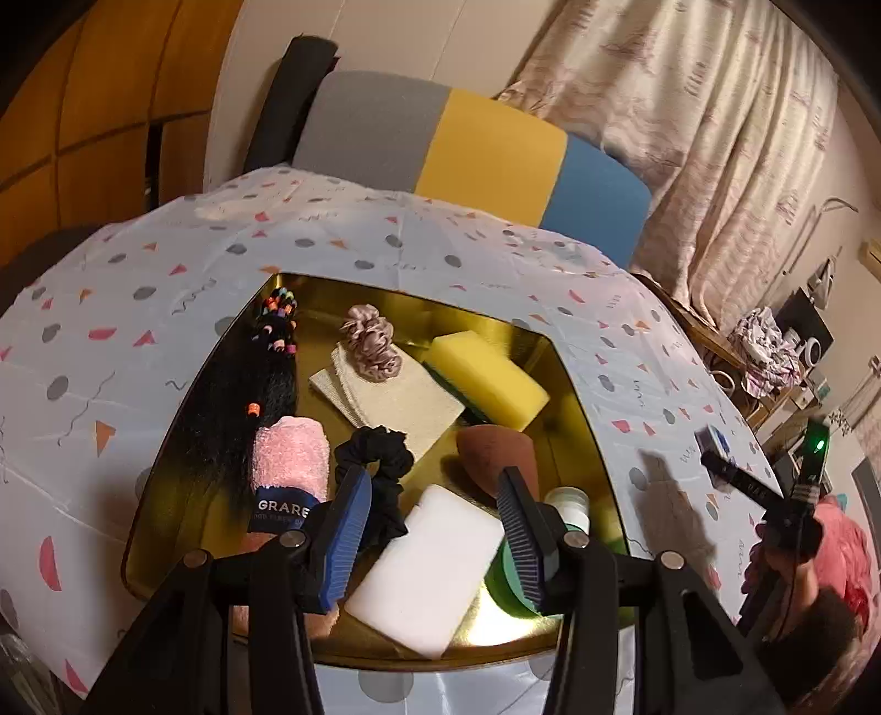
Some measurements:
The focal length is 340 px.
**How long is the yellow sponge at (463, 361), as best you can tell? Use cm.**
I make the yellow sponge at (463, 361) about 10.3cm.

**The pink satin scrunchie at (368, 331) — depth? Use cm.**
It's roughly 24.7cm from the lens.

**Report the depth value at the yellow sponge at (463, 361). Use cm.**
I'd estimate 27.1cm.

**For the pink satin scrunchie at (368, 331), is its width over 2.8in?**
No.

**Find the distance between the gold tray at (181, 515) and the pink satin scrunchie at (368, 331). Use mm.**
About 183mm apart.

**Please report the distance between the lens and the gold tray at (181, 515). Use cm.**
14.9cm from the camera.

